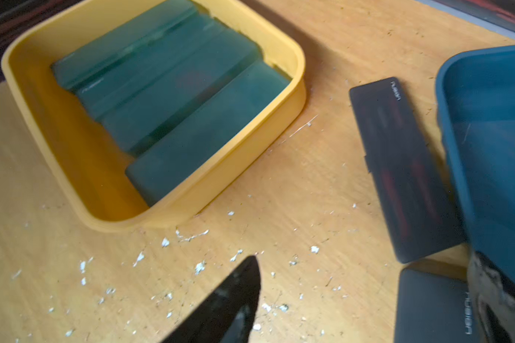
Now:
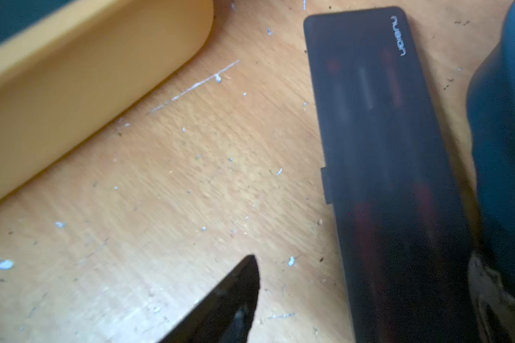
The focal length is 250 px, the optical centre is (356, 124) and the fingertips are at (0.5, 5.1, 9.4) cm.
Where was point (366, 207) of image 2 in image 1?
[388, 172]
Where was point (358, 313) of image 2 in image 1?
[390, 225]
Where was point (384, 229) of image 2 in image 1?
[398, 183]
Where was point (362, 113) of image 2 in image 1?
[381, 129]
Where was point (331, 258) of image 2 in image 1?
[373, 203]
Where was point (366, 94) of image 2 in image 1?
[382, 121]
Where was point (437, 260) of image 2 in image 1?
[427, 196]
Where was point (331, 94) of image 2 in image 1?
[365, 123]
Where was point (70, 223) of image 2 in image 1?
[254, 195]
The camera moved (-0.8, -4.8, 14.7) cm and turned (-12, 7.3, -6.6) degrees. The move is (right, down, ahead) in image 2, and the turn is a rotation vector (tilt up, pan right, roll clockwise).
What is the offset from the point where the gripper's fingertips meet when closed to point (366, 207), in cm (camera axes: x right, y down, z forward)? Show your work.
Same point in image 1: (388, 172)
Lens distortion: small
Without the rotation = (388, 172) rotated by (12, -7.3, 6.6) degrees = (353, 120)
Parallax in y = 120 - 207 = -87 px
Pixels from centre = 120 - 124 = -4 px
Depth = (focal length * move down - pixels from centre * move ahead) / parallax = (250 * (-4.8) - (-4) * 14.7) / (-87) = (-1200 - (-58.8)) / (-87) = -1141.2 / (-87) = 13.1 cm
Right of the camera ~ 0.5 cm
Down from the camera ~ 4.1 cm
Offset = (right, down, depth) - fingertips = (0.5, 4.1, 13.1) - (0.5, 5.1, 9.4) = (0.0, -1.0, 3.7) cm
Between the fingers? no
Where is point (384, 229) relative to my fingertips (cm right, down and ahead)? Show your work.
Same point in image 1: (398, 183)
Lens distortion: small
Without the rotation = (398, 183) rotated by (12, -7.3, 6.6) degrees = (361, 132)
Parallax in y = 132 - 229 = -97 px
Pixels from centre = 132 - 124 = 8 px
Depth = (focal length * move down - pixels from centre * move ahead) / parallax = (250 * (-4.8) - 8 * 14.7) / (-97) = (-1200 - 117.6) / (-97) = -1317.6 / (-97) = 13.6 cm
Right of the camera ~ 1.5 cm
Down from the camera ~ 5.3 cm
Offset = (right, down, depth) - fingertips = (1.5, 5.3, 13.6) - (0.5, 5.1, 9.4) = (1.0, 0.2, 4.2) cm
Between the fingers? no
